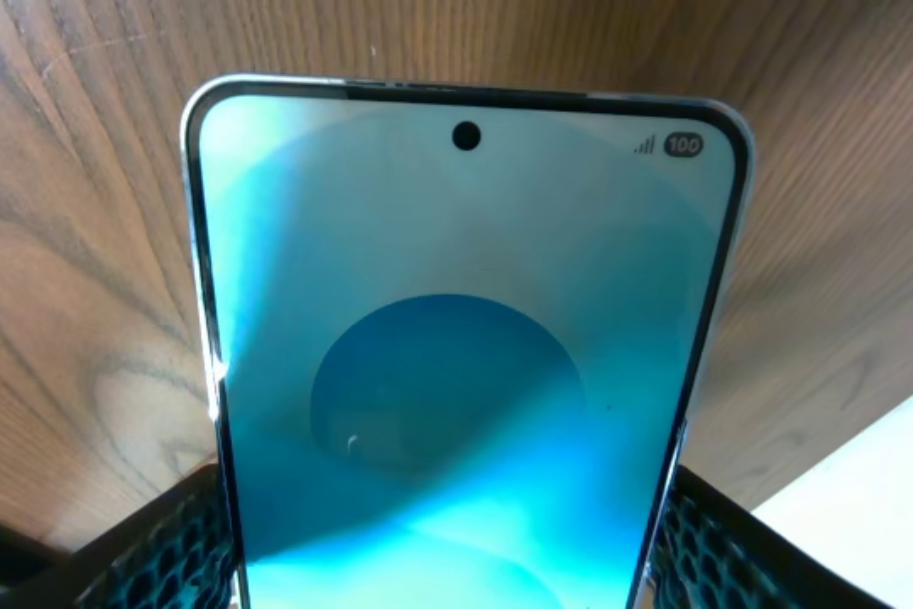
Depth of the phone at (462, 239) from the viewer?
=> ~7.3 centimetres
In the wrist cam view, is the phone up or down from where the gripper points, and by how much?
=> up: 4.8 centimetres
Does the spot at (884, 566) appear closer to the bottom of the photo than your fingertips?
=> yes
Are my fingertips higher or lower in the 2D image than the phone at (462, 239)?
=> lower
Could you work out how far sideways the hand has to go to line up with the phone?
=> right: 0.5 centimetres
